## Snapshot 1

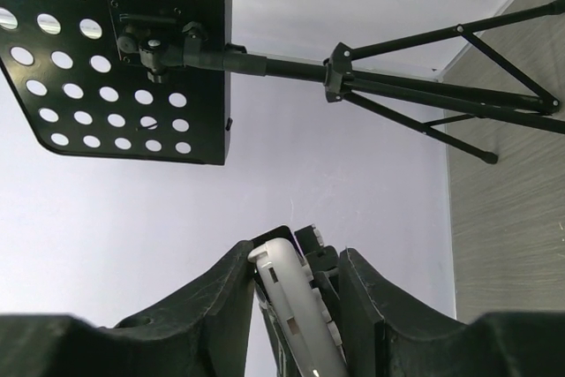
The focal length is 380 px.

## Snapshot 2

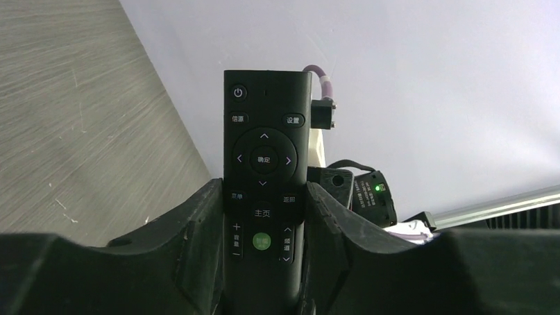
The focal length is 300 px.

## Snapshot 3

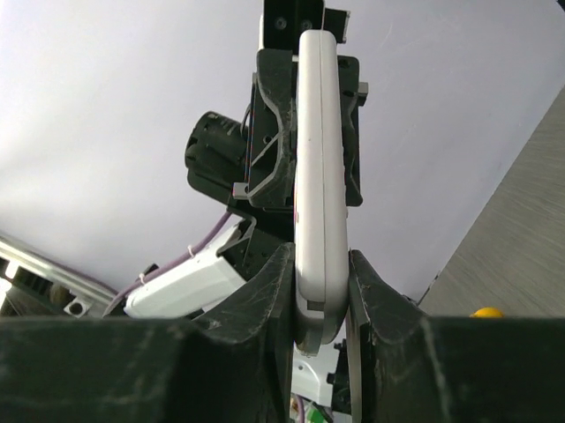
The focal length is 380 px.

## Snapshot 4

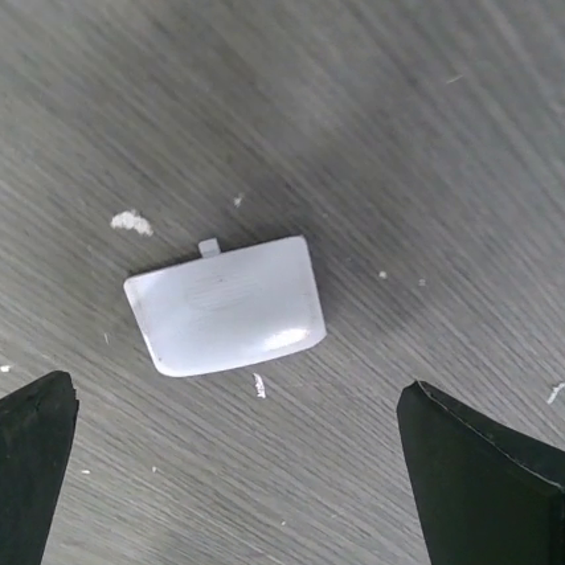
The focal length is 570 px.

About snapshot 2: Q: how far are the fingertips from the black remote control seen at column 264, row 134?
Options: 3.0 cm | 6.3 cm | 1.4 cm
3.0 cm
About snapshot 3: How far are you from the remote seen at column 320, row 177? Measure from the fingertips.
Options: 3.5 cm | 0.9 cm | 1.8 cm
3.5 cm
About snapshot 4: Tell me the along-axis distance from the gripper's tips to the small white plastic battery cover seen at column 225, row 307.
1.8 cm
